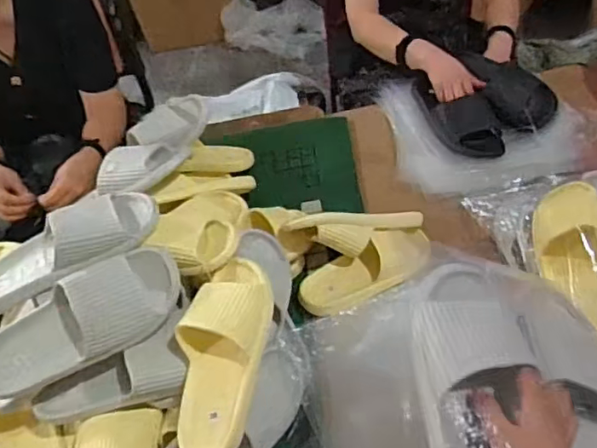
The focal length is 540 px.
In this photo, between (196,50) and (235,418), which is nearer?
(235,418)

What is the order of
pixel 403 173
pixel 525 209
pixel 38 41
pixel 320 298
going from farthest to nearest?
1. pixel 38 41
2. pixel 403 173
3. pixel 320 298
4. pixel 525 209

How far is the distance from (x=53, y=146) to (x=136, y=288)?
661mm

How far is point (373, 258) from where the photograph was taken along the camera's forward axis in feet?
2.884

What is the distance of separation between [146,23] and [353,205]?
1535 millimetres

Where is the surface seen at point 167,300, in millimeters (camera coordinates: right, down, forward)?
(-170, 99, 716)

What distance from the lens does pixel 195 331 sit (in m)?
0.682

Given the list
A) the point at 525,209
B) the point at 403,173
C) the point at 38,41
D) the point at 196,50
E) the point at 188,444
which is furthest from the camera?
the point at 196,50

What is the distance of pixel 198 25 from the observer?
2206 millimetres

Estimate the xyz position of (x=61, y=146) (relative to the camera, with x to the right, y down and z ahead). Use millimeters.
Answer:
(-521, -170, 1231)

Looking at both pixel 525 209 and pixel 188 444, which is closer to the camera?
pixel 188 444

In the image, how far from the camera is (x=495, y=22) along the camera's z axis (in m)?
1.183

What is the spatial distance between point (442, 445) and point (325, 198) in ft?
2.023

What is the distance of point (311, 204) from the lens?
0.998m

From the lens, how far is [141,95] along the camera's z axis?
156.6 cm

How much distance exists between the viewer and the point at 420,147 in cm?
101.2

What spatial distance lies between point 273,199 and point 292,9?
1371 mm

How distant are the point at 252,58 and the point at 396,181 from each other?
1463 millimetres

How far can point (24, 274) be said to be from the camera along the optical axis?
755mm

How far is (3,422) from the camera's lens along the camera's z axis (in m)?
0.782

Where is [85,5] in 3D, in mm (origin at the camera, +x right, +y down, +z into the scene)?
(-438, -451, 1147)

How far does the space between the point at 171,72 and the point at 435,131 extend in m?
1.526

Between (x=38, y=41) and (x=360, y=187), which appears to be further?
(x=38, y=41)
